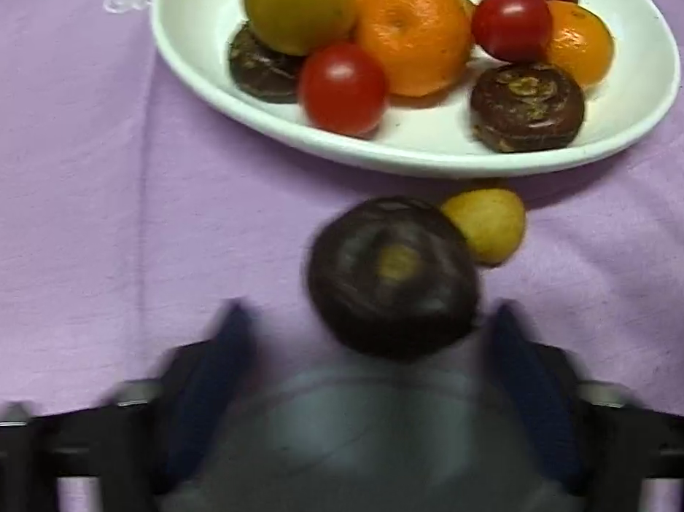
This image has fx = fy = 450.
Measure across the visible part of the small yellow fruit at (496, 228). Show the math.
Physical span ≈ 2.4 cm
Edge pixels: (470, 190), (514, 254)
Span in the image = √((514 − 470)² + (254 − 190)²) = 78 px
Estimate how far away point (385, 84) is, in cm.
14.6
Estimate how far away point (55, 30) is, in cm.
21.0
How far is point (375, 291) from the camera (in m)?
0.108
